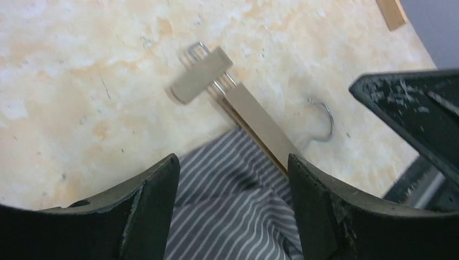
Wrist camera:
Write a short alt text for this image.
Robot gripper over dark striped fabric and a tan bar with metal fittings.
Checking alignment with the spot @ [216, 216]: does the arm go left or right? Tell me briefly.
Easy: left.
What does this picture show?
Two black gripper fingers are on either side of a dark striped piece of fabric, which lies next to a tan bar with metal parts on a pale, mottled surface.
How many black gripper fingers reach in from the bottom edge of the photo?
Two fingers
